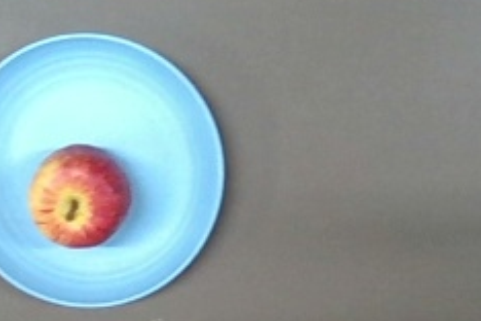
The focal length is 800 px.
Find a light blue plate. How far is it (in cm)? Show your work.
Pixel: (93, 89)
Opposite edges: (87, 33), (87, 305)
Span in pixels = 305 - 33 = 272 px
True span ≈ 19.9 cm
Depth = focal length × true span / span in pixels = 800 × 19.9 / 272 = 58.5 cm
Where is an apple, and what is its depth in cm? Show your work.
Pixel: (79, 198)
Opposite edges: (57, 241), (102, 150)
Span in pixels = √((102 - 57)² + (241 - 150)²) = 102 px
True span ≈ 7.0 cm
Depth = focal length × true span / span in pixels = 800 × 7.0 / 102 = 54.9 cm
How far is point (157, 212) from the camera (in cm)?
60.3
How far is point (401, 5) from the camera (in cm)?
58.2
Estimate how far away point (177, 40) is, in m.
0.589
